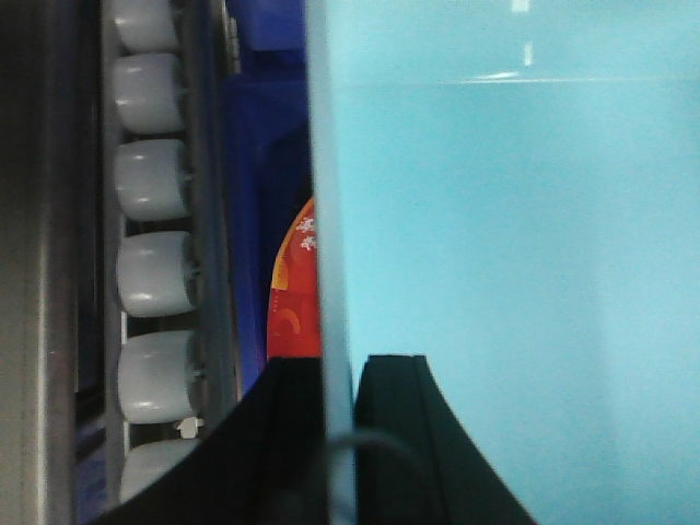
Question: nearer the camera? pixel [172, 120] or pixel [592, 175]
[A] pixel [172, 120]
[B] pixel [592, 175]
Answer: B

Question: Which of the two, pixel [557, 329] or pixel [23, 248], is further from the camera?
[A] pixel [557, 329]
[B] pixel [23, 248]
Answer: B

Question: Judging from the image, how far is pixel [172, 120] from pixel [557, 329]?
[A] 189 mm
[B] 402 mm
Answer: A

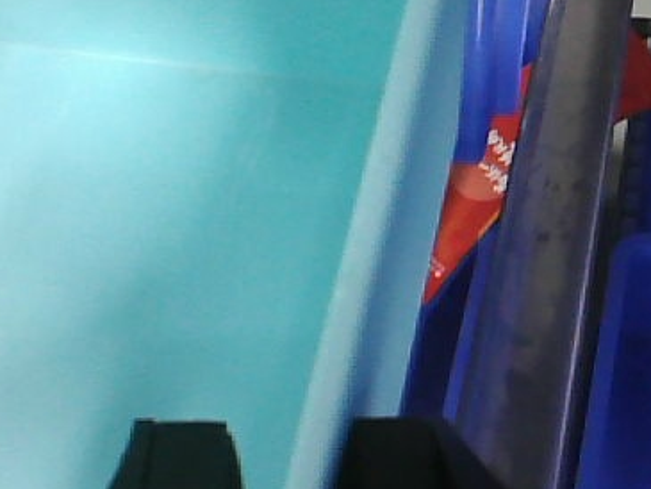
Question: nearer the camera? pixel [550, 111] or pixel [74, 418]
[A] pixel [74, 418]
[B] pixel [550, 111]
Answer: A

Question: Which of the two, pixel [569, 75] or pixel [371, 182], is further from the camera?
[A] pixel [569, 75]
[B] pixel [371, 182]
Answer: A

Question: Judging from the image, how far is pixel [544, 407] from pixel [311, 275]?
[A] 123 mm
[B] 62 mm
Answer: A

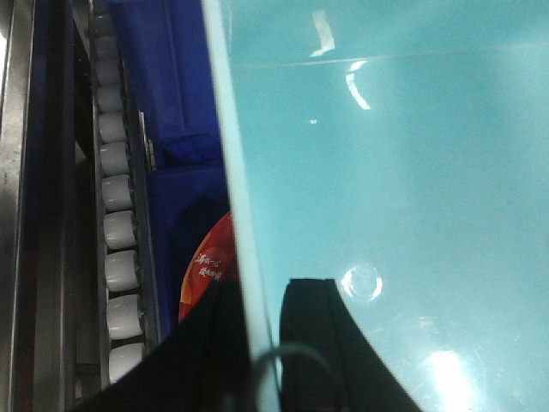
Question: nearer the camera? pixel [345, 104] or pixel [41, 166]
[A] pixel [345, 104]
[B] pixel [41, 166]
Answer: A

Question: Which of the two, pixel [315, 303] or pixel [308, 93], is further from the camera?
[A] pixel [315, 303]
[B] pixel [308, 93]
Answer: B

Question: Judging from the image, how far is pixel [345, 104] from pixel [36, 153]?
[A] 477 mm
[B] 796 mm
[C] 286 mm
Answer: C

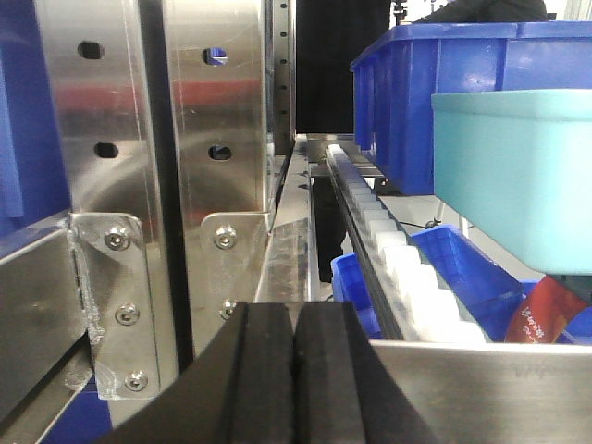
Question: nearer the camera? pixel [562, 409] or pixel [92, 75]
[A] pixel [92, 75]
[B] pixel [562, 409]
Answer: B

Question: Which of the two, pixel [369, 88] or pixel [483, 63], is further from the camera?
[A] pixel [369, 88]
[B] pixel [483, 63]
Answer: A

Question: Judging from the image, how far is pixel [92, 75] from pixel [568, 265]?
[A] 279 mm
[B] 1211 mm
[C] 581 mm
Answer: A

